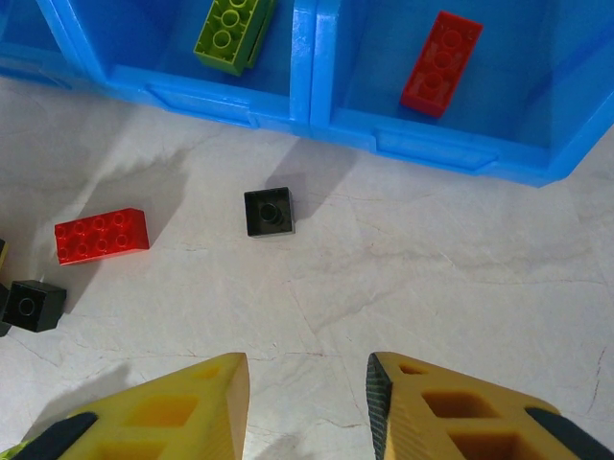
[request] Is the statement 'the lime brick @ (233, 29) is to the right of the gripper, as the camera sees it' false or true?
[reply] False.
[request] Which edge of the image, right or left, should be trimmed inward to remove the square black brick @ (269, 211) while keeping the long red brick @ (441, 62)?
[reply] Left.
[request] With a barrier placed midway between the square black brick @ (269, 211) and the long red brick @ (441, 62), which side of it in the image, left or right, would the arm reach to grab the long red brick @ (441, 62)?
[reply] Right.
